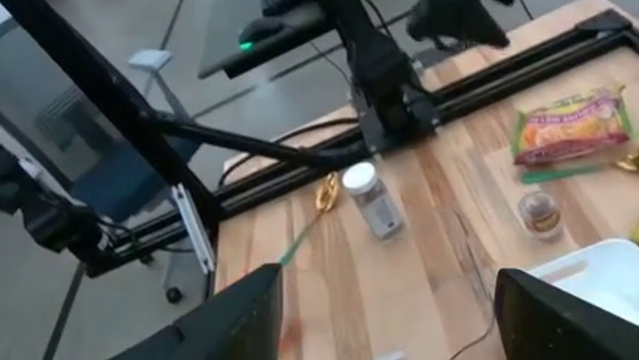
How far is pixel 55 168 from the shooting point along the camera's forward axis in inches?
79.50

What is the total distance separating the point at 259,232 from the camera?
31.60 inches

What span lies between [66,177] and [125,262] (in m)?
1.314

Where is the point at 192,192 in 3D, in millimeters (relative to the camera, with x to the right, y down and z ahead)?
(-212, 22, 828)

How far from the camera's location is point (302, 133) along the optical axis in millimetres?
956

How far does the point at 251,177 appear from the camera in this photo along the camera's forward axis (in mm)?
895

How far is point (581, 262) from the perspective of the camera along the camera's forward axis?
44.1cm

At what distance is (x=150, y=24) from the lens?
433.7 centimetres

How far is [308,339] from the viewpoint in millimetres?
608

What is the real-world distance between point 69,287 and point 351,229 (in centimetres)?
232.4

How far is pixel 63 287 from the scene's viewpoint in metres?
2.570

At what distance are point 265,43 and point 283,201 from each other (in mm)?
527

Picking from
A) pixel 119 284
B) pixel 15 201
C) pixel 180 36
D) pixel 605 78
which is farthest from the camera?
pixel 180 36

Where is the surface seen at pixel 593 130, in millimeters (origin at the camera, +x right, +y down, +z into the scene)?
(341, -62, 584)

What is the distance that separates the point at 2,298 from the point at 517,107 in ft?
9.983

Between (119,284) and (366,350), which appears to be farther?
(119,284)

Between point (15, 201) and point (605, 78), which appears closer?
point (605, 78)

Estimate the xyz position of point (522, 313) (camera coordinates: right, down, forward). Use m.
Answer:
(0.038, 0.025, 0.087)

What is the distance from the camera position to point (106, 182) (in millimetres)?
1995

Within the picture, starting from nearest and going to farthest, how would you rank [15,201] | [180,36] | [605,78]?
[605,78] → [15,201] → [180,36]

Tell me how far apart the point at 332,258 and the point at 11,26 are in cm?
187.6

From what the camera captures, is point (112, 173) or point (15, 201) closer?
point (15, 201)

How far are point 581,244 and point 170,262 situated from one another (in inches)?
77.77
